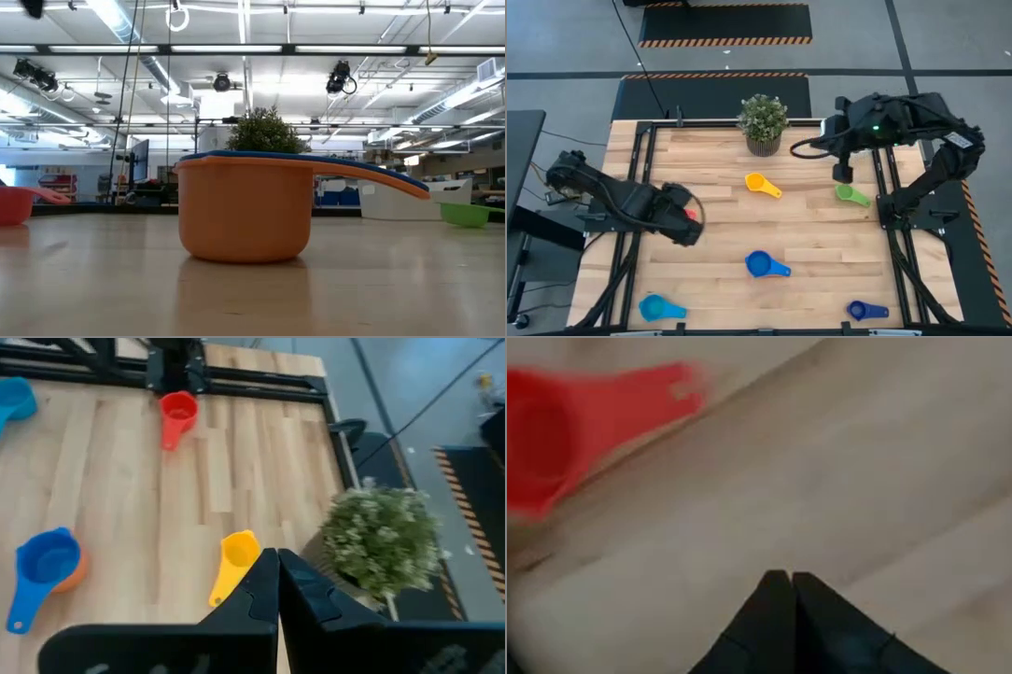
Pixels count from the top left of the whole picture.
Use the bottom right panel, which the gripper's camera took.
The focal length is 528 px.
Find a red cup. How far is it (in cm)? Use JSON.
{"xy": [517, 437], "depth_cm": 30.7}
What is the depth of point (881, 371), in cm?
31.0
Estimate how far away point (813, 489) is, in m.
0.322
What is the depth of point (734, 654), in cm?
6.9
